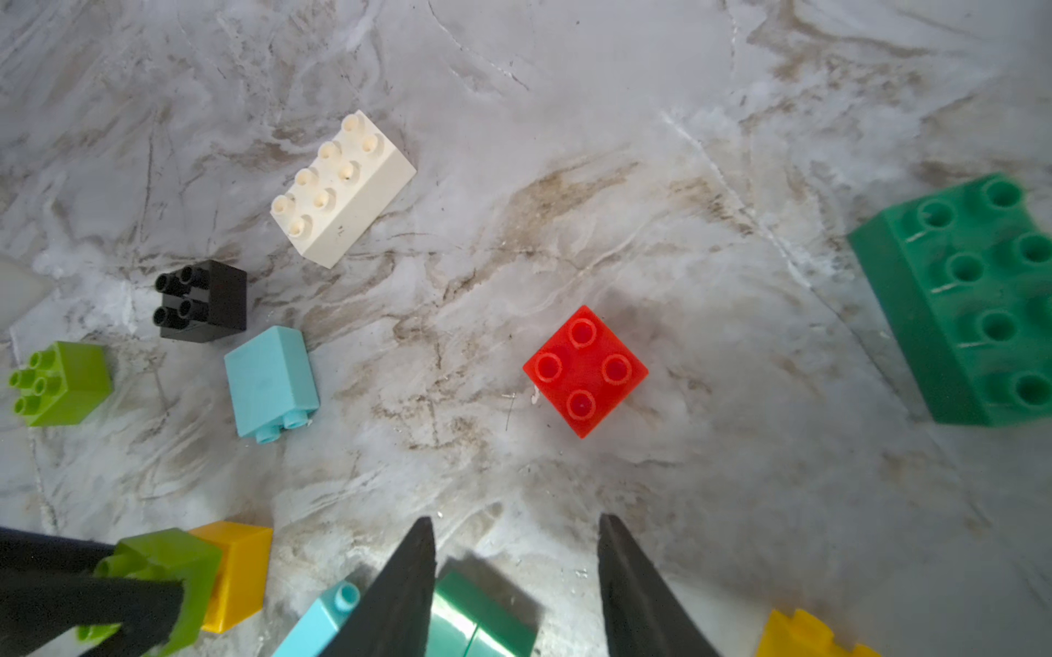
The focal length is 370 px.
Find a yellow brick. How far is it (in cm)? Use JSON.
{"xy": [243, 541], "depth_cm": 15.7}
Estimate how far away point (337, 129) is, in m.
0.20
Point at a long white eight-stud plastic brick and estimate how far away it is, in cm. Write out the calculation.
Location: (359, 172)
Endpoints: (293, 244), (386, 138)
Apparent span = √((386 - 293)² + (244 - 138)²) = 141 px
Actual span ≈ 6.2 cm
Depth = focal length · actual span / apparent span = 370 · 6.2 / 141 = 16.3 cm
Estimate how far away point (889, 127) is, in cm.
13.5
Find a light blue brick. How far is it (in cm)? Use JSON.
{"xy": [268, 366], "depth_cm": 16.7}
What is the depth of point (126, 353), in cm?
21.3
